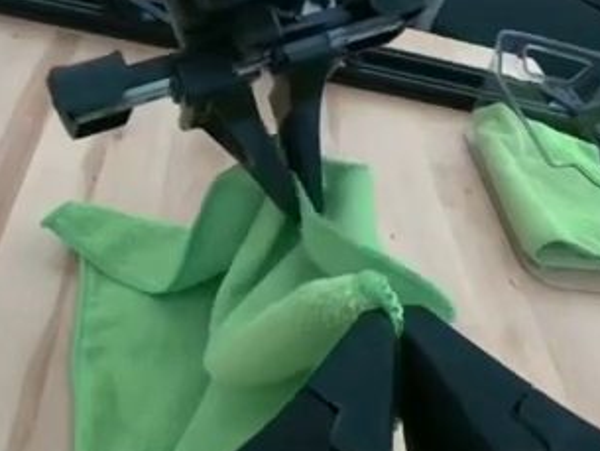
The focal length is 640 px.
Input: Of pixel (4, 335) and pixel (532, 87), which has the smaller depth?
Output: Pixel (4, 335)
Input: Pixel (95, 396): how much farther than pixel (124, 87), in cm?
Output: 5.8 centimeters
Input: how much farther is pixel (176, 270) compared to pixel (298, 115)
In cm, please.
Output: 9.1 centimeters
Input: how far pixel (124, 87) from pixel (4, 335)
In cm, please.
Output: 16.4 centimeters
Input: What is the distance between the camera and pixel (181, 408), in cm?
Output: 34.2 centimeters
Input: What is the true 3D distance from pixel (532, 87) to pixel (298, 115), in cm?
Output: 51.6 centimeters
